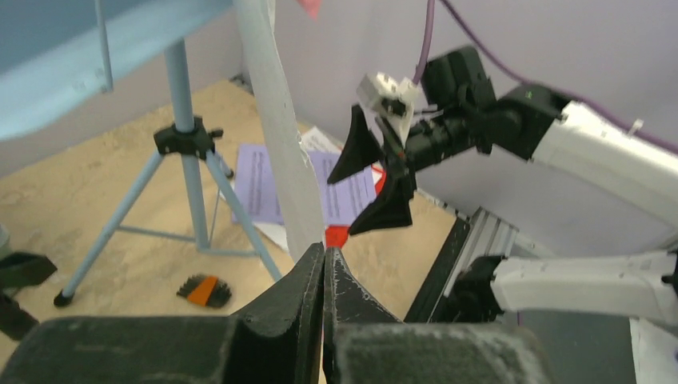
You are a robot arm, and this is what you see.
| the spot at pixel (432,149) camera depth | 415 mm. |
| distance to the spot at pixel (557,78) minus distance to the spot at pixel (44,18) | 400 mm. |
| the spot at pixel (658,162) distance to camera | 303 mm. |
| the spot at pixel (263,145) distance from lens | 791 mm. |
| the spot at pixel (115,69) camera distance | 181 mm. |
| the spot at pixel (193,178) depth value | 424 mm. |
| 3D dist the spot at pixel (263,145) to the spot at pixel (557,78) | 591 mm. |
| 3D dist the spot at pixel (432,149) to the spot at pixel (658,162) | 207 mm. |
